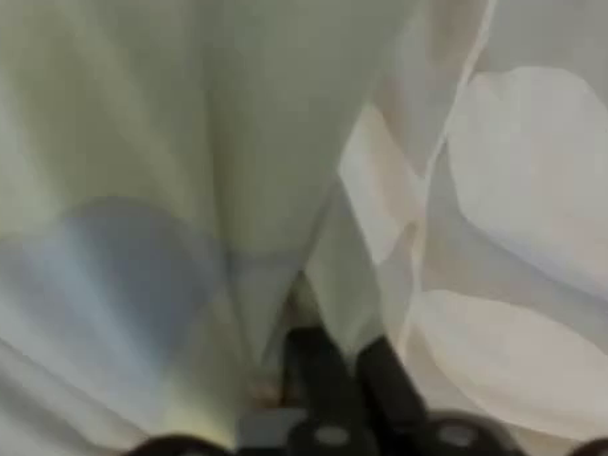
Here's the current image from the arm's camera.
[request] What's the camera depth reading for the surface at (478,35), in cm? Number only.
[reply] 47.3
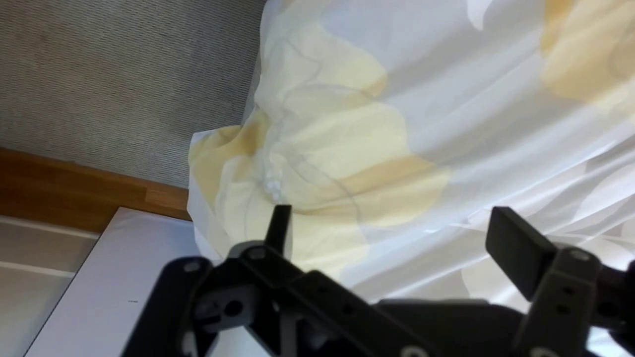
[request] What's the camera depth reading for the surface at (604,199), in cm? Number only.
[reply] 44.4
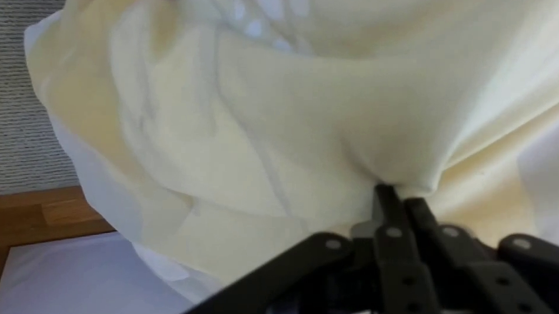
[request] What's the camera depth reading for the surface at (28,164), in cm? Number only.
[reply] 81.9
